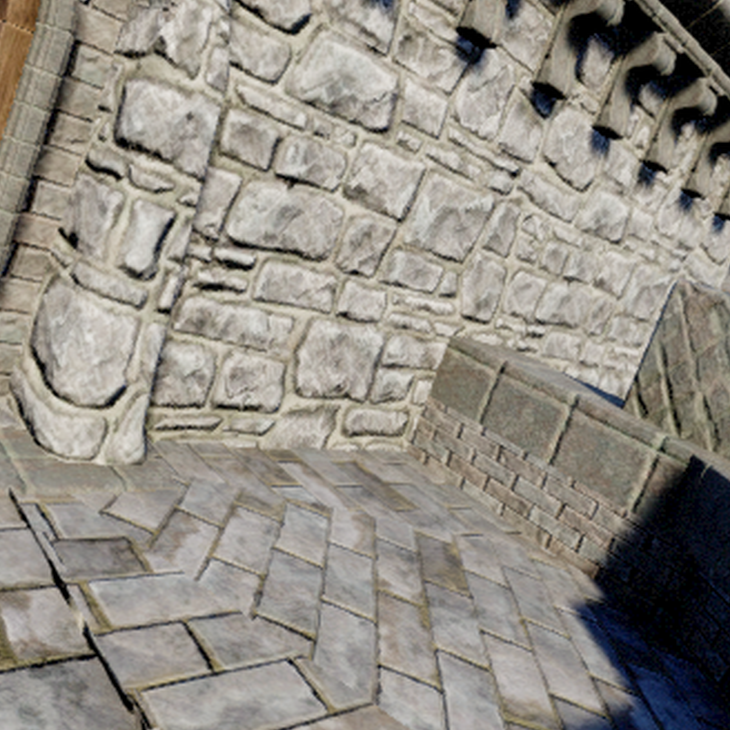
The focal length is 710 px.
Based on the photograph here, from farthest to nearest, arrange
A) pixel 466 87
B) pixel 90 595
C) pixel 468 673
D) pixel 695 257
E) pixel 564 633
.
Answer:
pixel 695 257
pixel 466 87
pixel 564 633
pixel 468 673
pixel 90 595

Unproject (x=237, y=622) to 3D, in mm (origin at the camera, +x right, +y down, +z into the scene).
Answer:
(-529, 1009, 2967)

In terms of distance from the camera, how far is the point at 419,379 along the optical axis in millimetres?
5867

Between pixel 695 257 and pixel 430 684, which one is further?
pixel 695 257

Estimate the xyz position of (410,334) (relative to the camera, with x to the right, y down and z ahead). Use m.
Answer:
(0.33, -0.26, 5.57)

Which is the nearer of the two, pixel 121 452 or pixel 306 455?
pixel 121 452

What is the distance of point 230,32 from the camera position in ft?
11.6

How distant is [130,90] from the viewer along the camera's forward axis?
337cm

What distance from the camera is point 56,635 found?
252 centimetres

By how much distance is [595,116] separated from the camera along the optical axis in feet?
20.0

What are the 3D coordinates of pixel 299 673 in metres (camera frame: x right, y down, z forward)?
(-0.27, 1.14, 2.84)

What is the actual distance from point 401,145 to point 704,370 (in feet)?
8.04

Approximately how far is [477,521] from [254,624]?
99.0 inches

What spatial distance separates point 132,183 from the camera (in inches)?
130

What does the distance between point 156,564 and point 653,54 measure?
539 centimetres

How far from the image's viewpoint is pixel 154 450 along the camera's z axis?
4.19 metres

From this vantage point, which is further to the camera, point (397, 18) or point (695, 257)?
point (695, 257)

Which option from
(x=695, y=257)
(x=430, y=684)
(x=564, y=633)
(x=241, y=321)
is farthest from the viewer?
(x=695, y=257)

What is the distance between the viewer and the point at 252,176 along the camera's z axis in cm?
402

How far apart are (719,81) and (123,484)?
6314 millimetres

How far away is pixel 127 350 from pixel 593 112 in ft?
14.8

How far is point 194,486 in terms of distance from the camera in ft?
12.9

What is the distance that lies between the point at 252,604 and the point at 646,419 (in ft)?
10.4
